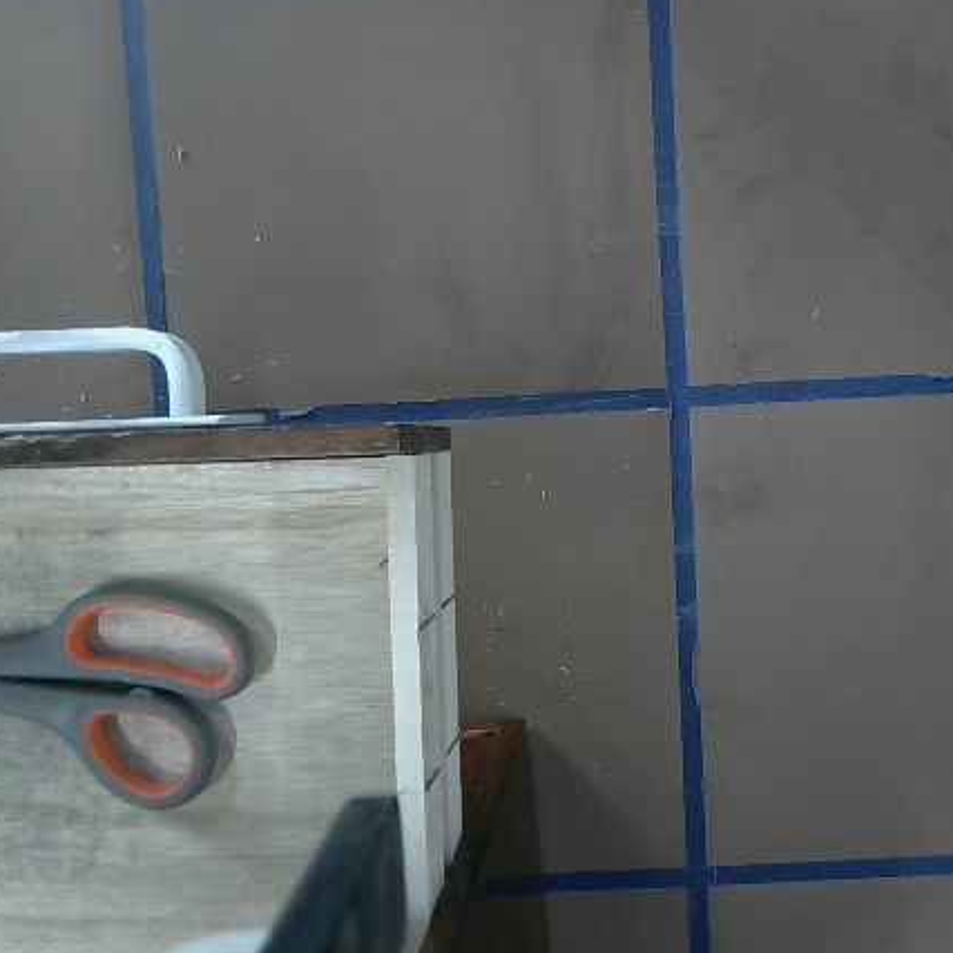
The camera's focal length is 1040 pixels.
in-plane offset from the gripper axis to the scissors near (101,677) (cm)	left 20.5 / down 4.9
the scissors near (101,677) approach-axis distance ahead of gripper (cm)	20.5
